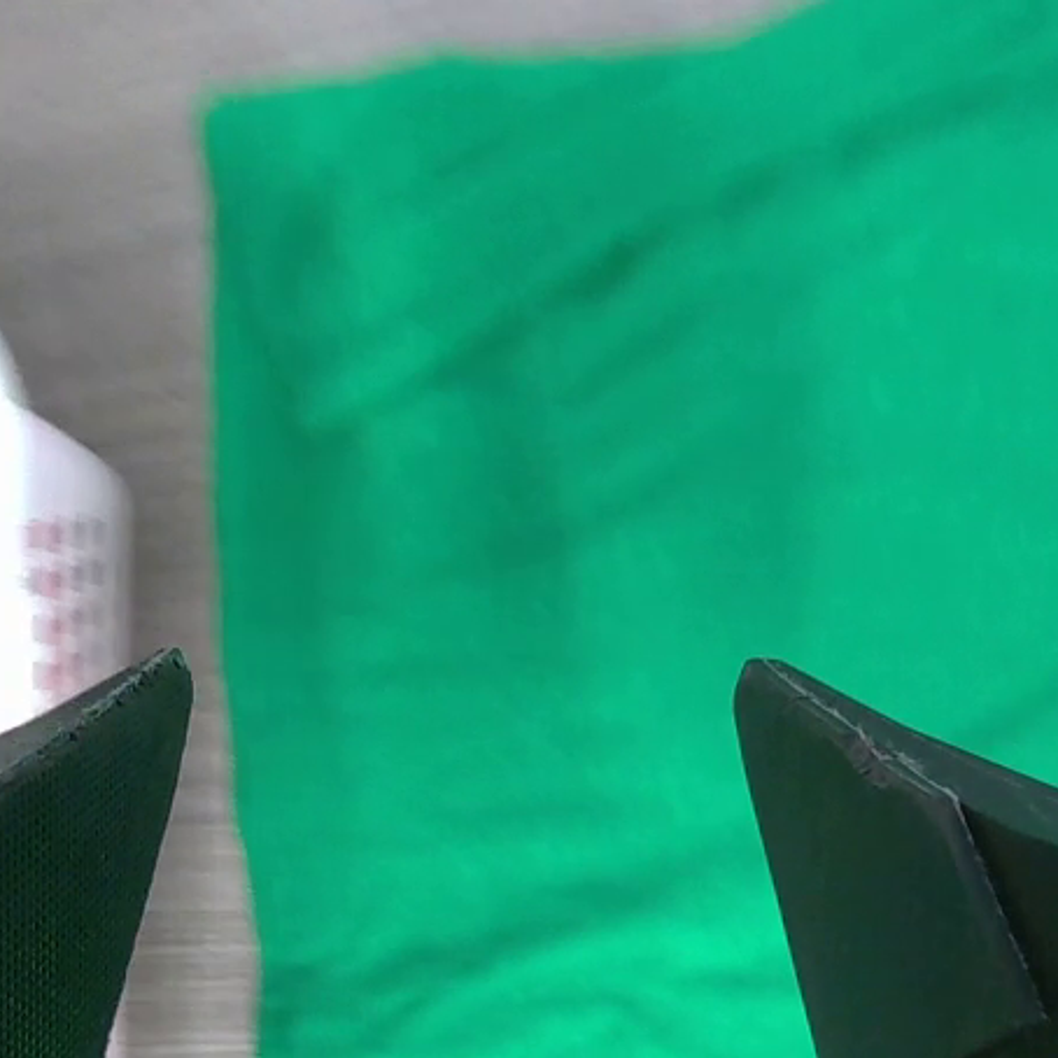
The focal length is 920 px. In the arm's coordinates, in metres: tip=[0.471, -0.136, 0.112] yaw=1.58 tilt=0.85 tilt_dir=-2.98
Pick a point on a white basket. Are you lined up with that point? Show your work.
White basket: at (31, 604)
Where the gripper would land, going straight down: (534, 618)
Gap right in the image ≈ -0.076 m
Gap up in the image ≈ 0.011 m
Image right, in the arm's axes = (cos(yaw), sin(yaw)) = (cos(1.58), sin(1.58)) = (-0.009, 1.000)
Image up, in the arm's axes = (-sin(yaw), cos(yaw)) = (-1.000, -0.009)
Move = gap right * image right + gap up * image up = -0.076 * (-0.009, 1.000) + 0.011 * (-1.000, -0.009) = (-0.010, -0.076) m
Target = tip + move = (0.471, -0.136) + (-0.010, -0.076) = (0.461, -0.212) m
Length of the move = sqrt((-0.010)^2 + (-0.076)^2) = 0.077 m
Lined up (within 0.02 m)? 0.077 >= 0.02, so no
